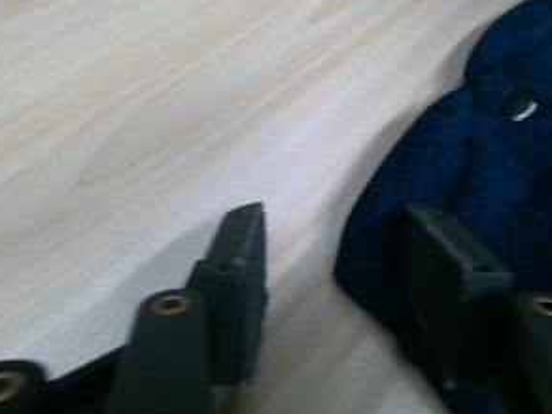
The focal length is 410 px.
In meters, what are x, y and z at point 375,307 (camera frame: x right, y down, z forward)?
(0.025, 0.025, 0.100)

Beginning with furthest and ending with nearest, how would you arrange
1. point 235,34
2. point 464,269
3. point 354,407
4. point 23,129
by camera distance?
point 235,34 → point 23,129 → point 354,407 → point 464,269

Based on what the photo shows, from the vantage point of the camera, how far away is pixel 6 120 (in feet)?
0.41

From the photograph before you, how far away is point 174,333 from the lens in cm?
6.1

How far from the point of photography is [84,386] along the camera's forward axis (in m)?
0.06

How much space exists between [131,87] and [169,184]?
38 millimetres

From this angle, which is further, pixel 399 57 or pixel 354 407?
pixel 399 57

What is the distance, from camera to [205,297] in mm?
70

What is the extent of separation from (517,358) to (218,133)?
10.1 cm

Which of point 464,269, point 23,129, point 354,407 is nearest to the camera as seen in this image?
point 464,269

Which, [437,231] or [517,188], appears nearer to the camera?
[437,231]

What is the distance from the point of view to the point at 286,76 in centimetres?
14.5

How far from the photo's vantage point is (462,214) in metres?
0.10

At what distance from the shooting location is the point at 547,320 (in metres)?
0.06

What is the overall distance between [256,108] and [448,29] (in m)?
0.09

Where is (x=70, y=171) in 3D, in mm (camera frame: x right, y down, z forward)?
(-58, -10, 120)

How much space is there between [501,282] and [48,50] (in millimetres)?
147

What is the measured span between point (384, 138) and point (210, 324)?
0.09m

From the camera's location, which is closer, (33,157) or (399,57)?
(33,157)

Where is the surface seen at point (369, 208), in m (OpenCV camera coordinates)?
(0.023, 0.000, 0.098)

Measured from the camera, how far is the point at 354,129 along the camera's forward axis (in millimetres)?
139

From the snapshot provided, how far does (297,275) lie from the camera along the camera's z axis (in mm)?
114
